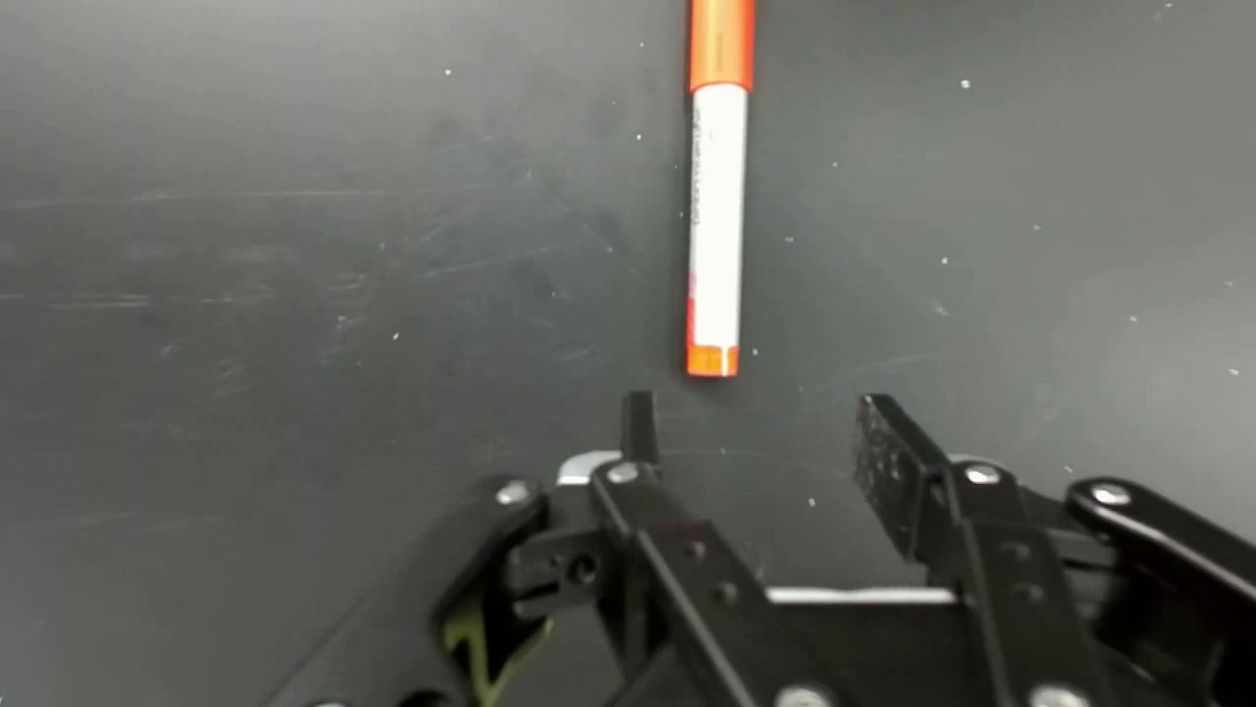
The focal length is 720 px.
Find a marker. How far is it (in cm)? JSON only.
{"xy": [721, 135], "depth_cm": 22.7}
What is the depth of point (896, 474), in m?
0.143
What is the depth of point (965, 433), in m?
0.249
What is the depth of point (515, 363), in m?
0.241
